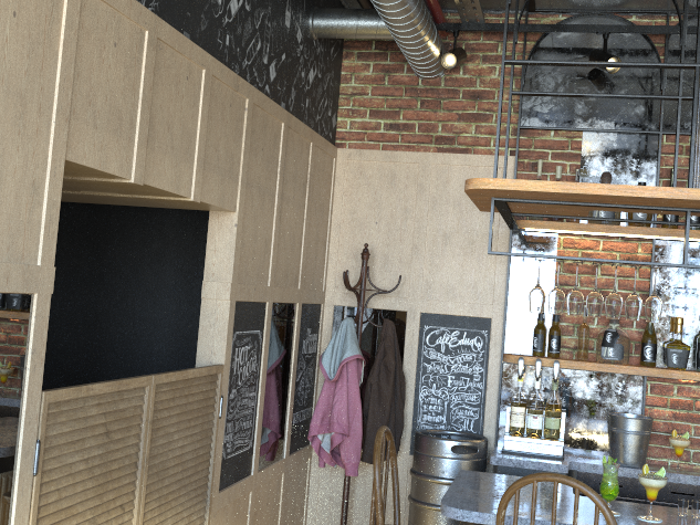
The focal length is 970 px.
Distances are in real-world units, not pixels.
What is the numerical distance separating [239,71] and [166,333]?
1.70 meters

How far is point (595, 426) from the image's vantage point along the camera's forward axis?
16.7ft

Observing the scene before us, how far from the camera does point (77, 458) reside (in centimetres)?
274

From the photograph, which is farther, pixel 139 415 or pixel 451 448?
pixel 451 448

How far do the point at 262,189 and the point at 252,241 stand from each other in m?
0.24

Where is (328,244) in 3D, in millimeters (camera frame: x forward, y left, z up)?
(5420, 118, 99)

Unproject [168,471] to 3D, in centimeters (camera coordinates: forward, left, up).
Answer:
(341, 63, -73)

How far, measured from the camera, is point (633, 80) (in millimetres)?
5143

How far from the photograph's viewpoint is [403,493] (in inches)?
208

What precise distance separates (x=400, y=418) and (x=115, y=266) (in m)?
1.69

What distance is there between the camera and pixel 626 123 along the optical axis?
5.14 meters

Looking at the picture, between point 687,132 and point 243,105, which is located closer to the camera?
point 243,105

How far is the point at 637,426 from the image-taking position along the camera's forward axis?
4.82m

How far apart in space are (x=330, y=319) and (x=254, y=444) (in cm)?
121

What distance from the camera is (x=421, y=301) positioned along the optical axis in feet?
17.4

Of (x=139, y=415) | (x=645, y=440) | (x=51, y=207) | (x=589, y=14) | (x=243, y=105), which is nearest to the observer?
(x=51, y=207)

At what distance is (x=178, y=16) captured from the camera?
321 cm

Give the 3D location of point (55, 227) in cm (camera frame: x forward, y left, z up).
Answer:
(250, 76, 9)

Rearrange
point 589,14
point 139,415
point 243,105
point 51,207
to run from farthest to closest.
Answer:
point 589,14, point 243,105, point 139,415, point 51,207

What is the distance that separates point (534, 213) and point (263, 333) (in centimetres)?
132

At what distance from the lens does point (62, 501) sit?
2.68 metres

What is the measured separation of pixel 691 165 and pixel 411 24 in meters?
1.42
